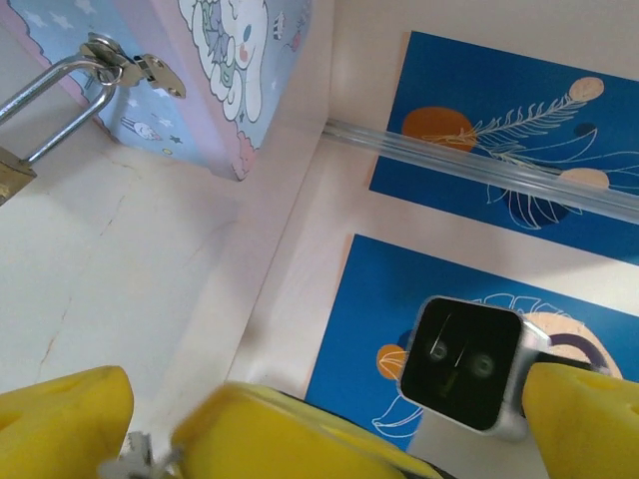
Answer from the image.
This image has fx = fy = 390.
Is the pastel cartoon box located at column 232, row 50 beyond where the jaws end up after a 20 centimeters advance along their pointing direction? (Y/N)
N

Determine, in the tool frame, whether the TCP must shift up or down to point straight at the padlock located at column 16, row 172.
It's up.

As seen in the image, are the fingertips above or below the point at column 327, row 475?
The fingertips appear above the point at column 327, row 475 in the image.

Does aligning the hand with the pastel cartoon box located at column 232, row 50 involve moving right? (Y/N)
N

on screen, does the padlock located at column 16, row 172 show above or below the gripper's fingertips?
In the frame, the padlock located at column 16, row 172 is above the gripper's fingertips.

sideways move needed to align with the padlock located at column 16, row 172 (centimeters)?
Approximately 11.0 centimeters to the left.

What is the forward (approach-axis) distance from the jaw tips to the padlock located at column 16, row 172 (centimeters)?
I'd say 6.4 centimeters.

